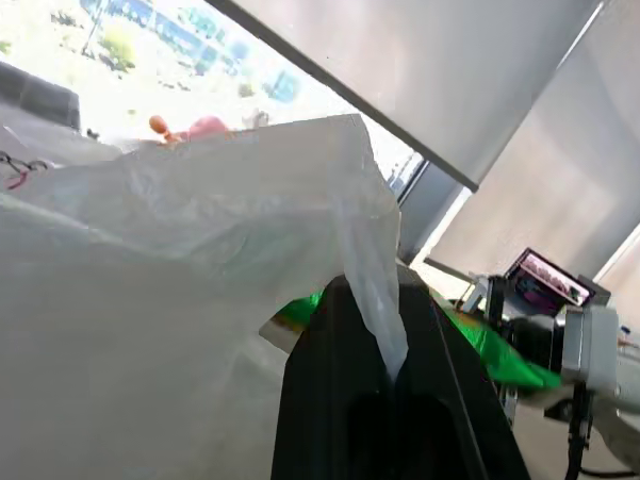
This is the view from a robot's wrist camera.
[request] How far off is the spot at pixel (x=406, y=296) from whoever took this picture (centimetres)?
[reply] Somewhere near 7.2 centimetres.
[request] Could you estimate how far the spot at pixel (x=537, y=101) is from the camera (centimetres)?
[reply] The spot at pixel (x=537, y=101) sits about 123.3 centimetres away.
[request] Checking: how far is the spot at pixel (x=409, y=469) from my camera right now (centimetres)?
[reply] Around 6.0 centimetres.
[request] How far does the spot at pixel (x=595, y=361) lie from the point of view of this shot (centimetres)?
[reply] 24.9 centimetres from the camera.
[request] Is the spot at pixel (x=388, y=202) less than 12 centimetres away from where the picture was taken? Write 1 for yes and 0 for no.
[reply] 1
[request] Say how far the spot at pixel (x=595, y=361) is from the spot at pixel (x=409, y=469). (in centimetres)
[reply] Around 24.8 centimetres.
